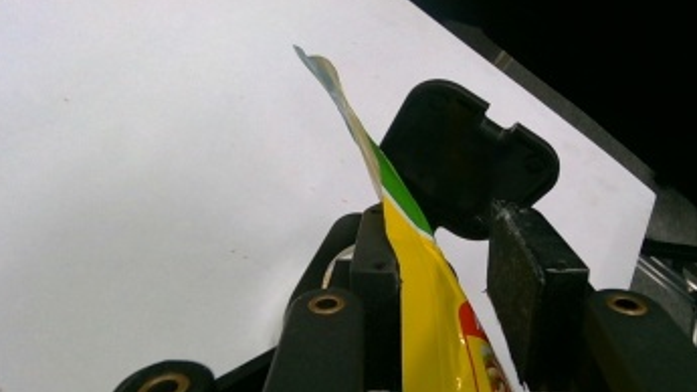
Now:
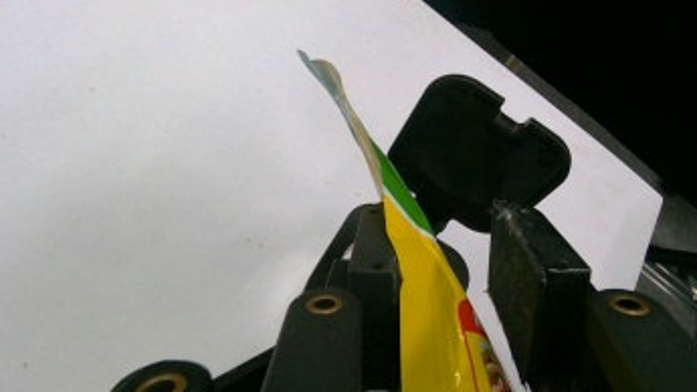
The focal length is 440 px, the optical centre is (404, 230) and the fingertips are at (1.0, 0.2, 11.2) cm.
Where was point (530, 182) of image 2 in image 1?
[520, 187]
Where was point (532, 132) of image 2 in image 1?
[518, 137]
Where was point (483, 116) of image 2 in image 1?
[468, 121]
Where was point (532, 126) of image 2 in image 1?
[518, 131]
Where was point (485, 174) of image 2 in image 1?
[472, 180]
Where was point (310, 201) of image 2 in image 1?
[295, 209]
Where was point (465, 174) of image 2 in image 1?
[452, 181]
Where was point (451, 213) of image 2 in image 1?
[438, 220]
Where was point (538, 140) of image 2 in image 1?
[525, 145]
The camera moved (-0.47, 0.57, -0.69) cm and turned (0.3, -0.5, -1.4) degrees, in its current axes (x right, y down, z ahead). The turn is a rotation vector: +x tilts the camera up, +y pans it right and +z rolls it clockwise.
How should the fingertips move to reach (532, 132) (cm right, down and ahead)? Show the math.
In image 1: (518, 137)
Lens distortion: small
Corrected for the turn = (518, 137) rotated by (-0.3, 0.5, 1.4) degrees = (524, 142)
Disparity in y = 142 − 132 = 10 px
Pixels from centre = 142 − 230 = -88 px
Depth = (focal length × move down − pixels from centre × move ahead) ÷ disparity = (440 × 0.57 − (-88) × (-0.69)) ÷ 10 = (250.8 − 60.72) ÷ 10 = 190.08 ÷ 10 = 19.0 cm
Right of the camera = (x − centre x) × depth ÷ focal length = (532 − 404) × 19.0 ÷ 440 = 5.5 cm
Down from the camera = (y − centre y) × depth ÷ focal length = (132 − 230) × 19.0 ÷ 440 = -4.2 cm
From the fingertips = (right, down, depth) − fingertips = (5.5, -4.2, 19.0) − (1.0, 0.2, 11.2) = (4.5, -4.4, 7.8) cm
Is that point where the fingertips would close? no
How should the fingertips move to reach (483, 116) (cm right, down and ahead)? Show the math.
In image 1: (468, 121)
Lens distortion: small
Corrected for the turn = (468, 121) rotated by (-0.3, 0.5, 1.4) degrees = (474, 125)
Disparity in x = 474 − 483 = -9 px, too small to triangulate
Depth by eye ≈ 18.7 cm
Right of the camera = (x − centre x) × depth ÷ focal length = (483 − 404) × 18.7 ÷ 440 = 3.4 cm
Down from the camera = (y − centre y) × depth ÷ focal length = (116 − 230) × 18.7 ÷ 440 = -4.8 cm
From the fingertips = (right, down, depth) − fingertips = (3.4, -4.8, 18.7) − (1.0, 0.2, 11.2) = (2.4, -5.0, 7.5) cm
Is that point where the fingertips would close? no
